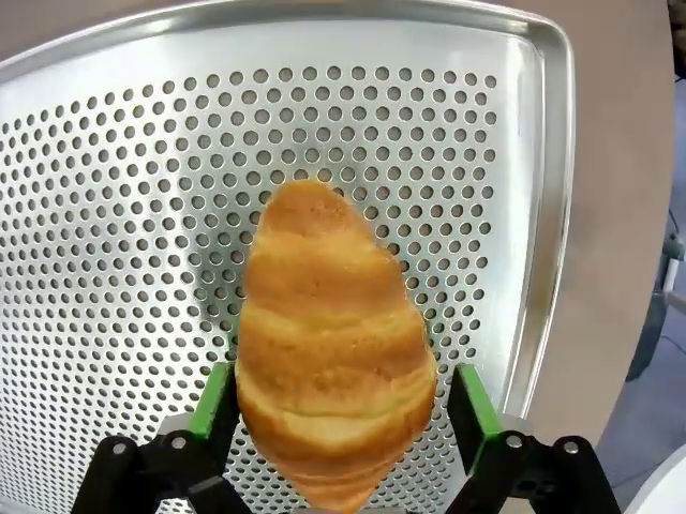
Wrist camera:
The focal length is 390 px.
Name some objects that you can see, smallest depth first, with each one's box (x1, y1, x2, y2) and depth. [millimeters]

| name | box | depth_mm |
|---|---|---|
| golden brown bread | [237, 181, 436, 513] | 106 |
| perforated metal tray | [0, 1, 573, 514] | 122 |

